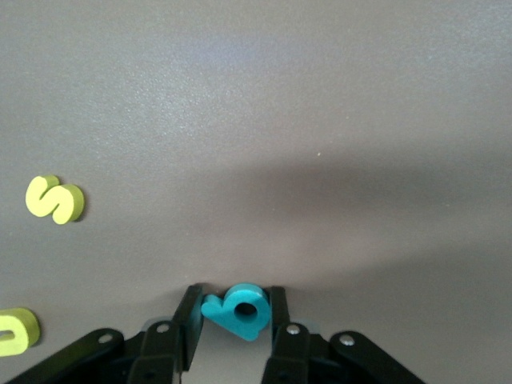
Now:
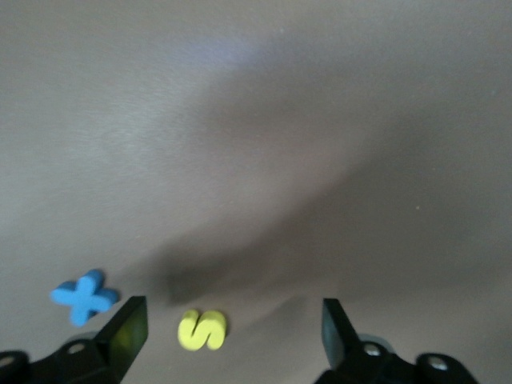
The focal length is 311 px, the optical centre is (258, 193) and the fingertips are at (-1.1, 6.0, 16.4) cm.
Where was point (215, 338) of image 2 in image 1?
[61, 210]
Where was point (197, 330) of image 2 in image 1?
[47, 194]
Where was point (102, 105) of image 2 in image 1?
out of view
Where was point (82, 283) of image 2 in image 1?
out of view
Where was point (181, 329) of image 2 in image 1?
[31, 186]
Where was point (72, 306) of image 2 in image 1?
out of view
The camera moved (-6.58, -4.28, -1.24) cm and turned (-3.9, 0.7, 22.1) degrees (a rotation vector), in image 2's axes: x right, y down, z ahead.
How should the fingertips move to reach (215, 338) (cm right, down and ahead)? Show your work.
In image 1: (61, 210)
Lens distortion: small
With the camera's turn undone = (61, 210) rotated by (3.9, -0.7, -22.1) degrees = (75, 263)
Shift in x = 75 - 215 = -140 px
Pixels from centre = 75 - 258 = -183 px
Depth = (focal length * move right - pixels from centre * move ahead) / shift = (311 * (-6.58) - (-183) * (-1.24)) / (-140) = (-2046.38 - 226.92) / (-140) = -2273.3 / (-140) = 16.2 cm
Right of the camera = (x - centre x) * depth / focal length = (215 - 258) * 16.2 / 311 = -2.2 cm
Down from the camera = (y - centre y) * depth / focal length = (338 - 193) * 16.2 / 311 = 7.6 cm
From the fingertips = (right, down, depth) - fingertips = (-2.2, 7.6, 16.2) - (-1.1, 6.0, 16.4) = (-1.1, 1.6, -0.2) cm
Is that point where the fingertips would close? maybe
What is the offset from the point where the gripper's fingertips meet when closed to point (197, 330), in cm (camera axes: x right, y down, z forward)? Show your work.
In image 1: (47, 194)
Lens distortion: small
With the camera's turn undone = (47, 194) rotated by (3.9, -0.7, -22.1) degrees = (55, 254)
Shift in x = 55 - 197 = -142 px
Pixels from centre = 55 - 258 = -203 px
Depth = (focal length * move right - pixels from centre * move ahead) / shift = (311 * (-6.58) - (-203) * (-1.24)) / (-142) = (-2046.38 - 251.72) / (-142) = -2298.1 / (-142) = 16.2 cm
Right of the camera = (x - centre x) * depth / focal length = (197 - 258) * 16.2 / 311 = -3.2 cm
Down from the camera = (y - centre y) * depth / focal length = (330 - 193) * 16.2 / 311 = 7.1 cm
From the fingertips = (right, down, depth) - fingertips = (-3.2, 7.1, 16.2) - (-1.1, 6.0, 16.4) = (-2.1, 1.1, -0.2) cm
Is that point where the fingertips would close? maybe
